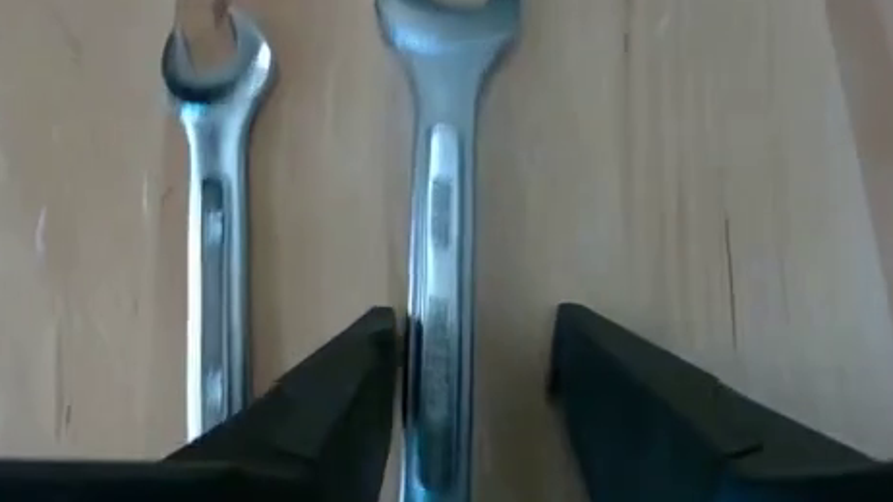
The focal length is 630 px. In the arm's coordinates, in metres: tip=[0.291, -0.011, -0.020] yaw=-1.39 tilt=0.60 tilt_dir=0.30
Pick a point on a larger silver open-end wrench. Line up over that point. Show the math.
Larger silver open-end wrench: at (439, 203)
Spot straight below the gripper: (485, 334)
Offset right in the image ≈ -0.007 m
Offset up in the image ≈ 0.020 m
Image right, in the arm's axes = (cos(yaw), sin(yaw)) = (cos(-1.39), sin(-1.39)) = (0.180, -0.984)
Image up, in the arm's axes = (-sin(yaw), cos(yaw)) = (0.984, 0.180)
Move = offset right × image right + offset up × image up = -0.007 × (0.180, -0.984) + 0.020 × (0.984, 0.180) = (0.018, 0.010) m
Goal = tip + move = (0.291, -0.011) + (0.018, 0.010) = (0.309, -0.001) m
Length of the move = √(0.018² + 0.010²) = 0.021 m
Lined up before the move (within 0.02 m)? 0.021 ≥ 0.02, so no
